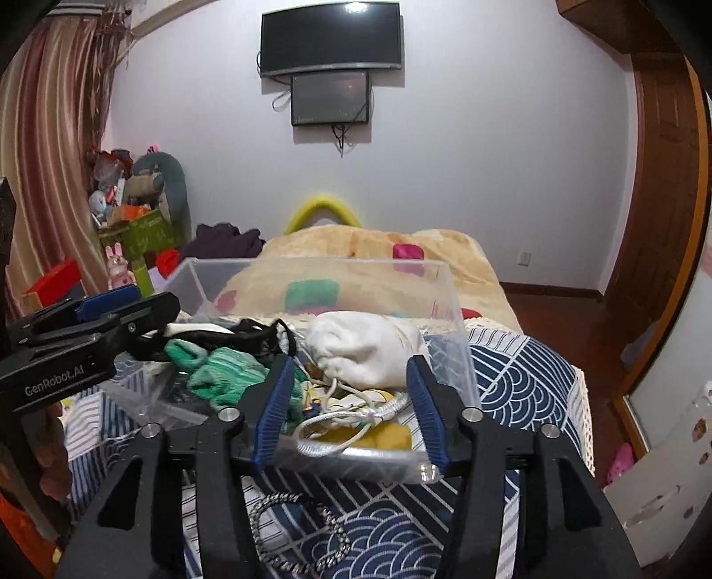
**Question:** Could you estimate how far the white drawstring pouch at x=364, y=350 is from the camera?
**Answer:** That's 17.3 centimeters.

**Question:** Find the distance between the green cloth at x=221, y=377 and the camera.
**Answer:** Maybe 12.6 centimeters.

